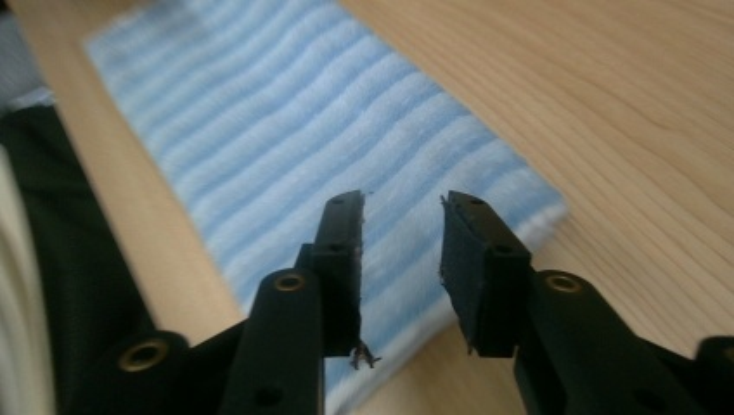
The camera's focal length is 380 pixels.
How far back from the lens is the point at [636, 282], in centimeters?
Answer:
approximately 16.2 cm
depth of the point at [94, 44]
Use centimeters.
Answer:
approximately 26.4 cm
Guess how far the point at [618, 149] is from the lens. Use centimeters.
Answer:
approximately 18.7 cm
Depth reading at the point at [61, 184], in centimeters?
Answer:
approximately 23.7 cm
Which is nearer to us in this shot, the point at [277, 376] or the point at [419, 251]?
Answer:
the point at [277, 376]
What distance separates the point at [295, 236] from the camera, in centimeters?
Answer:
approximately 19.0 cm
